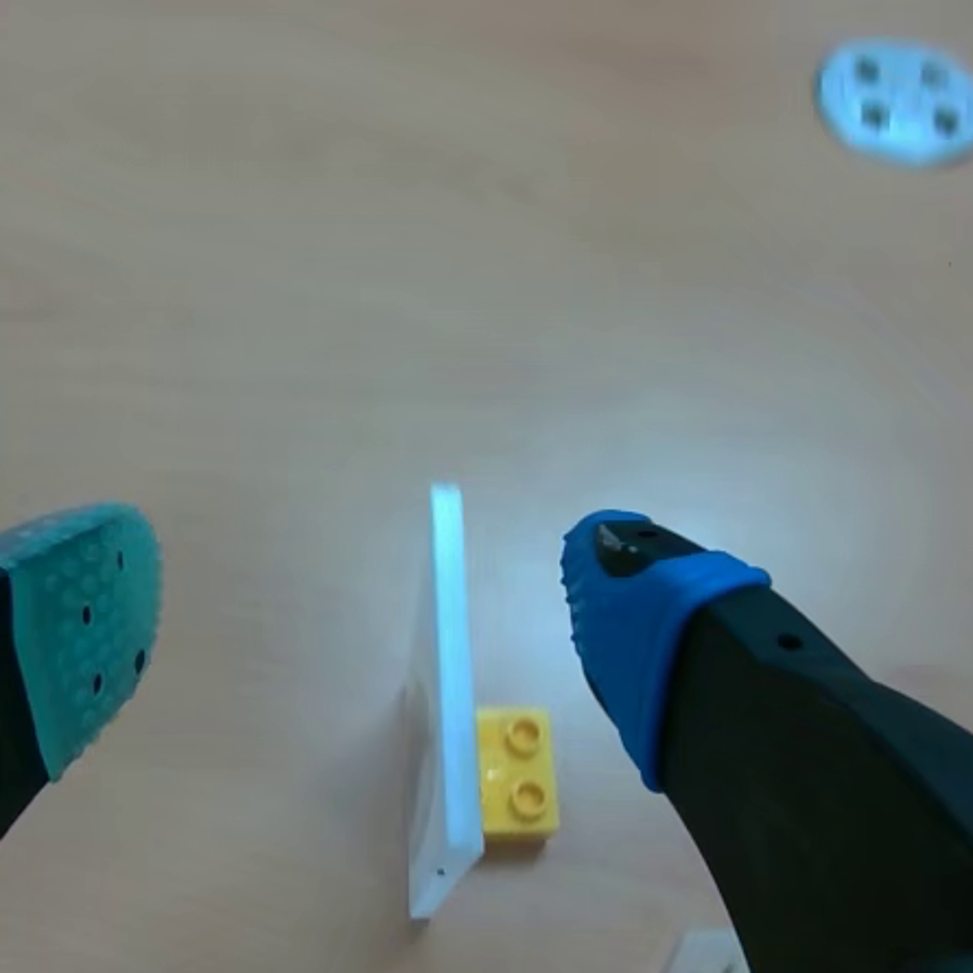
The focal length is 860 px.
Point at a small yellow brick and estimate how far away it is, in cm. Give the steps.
Pixel: (512, 753)
Opposite edges: (514, 709), (521, 840)
Size in the image = √((521 − 514)² + (840 − 709)²) = 131 px
Real size ≈ 3.4 cm
Depth = focal length × real size ÷ size in the image = 860 × 3.4 ÷ 131 = 22.3 cm
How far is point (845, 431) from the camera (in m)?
0.29
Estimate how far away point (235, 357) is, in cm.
30.3
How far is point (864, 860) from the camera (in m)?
0.08
